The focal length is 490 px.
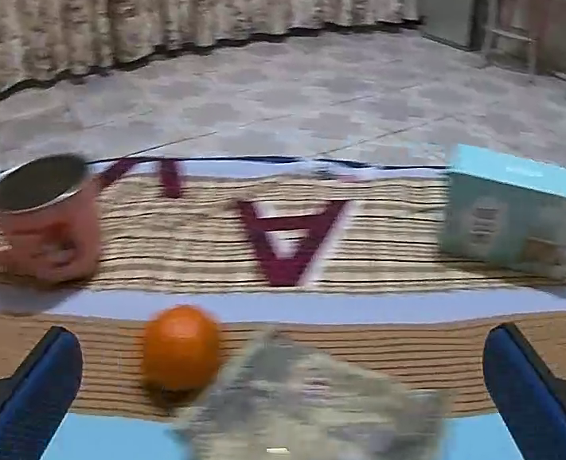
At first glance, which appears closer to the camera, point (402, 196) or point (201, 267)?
point (201, 267)

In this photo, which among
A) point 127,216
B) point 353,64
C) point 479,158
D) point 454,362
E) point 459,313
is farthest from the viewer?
point 353,64

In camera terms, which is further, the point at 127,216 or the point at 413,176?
the point at 413,176

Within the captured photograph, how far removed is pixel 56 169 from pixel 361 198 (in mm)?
246

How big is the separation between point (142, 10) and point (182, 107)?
0.67 metres

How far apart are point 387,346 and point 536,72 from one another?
101.63 inches

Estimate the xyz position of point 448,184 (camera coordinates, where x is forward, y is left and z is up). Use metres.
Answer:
(0.332, -0.116, 0.031)

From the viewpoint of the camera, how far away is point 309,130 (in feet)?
5.42

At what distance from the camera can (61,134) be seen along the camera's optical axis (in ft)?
5.36

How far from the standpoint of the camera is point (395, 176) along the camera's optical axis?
44.5 centimetres

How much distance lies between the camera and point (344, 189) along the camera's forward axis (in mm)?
425

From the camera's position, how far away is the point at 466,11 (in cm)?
248.1

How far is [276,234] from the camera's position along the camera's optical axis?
375 mm

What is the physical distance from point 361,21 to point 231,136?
1590mm

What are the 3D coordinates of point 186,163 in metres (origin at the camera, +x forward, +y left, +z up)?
(0.450, 0.090, 0.061)

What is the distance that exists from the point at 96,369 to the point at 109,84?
2028mm

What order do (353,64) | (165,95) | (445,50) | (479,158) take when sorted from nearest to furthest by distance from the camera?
1. (479,158)
2. (165,95)
3. (353,64)
4. (445,50)

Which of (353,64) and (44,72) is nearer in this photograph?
(44,72)

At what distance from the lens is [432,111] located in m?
1.80

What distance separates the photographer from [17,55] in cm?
188.3

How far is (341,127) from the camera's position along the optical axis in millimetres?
1669

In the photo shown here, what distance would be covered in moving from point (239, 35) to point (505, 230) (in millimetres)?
2392

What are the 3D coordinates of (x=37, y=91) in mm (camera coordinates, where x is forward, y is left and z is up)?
(2028, 1145, 631)
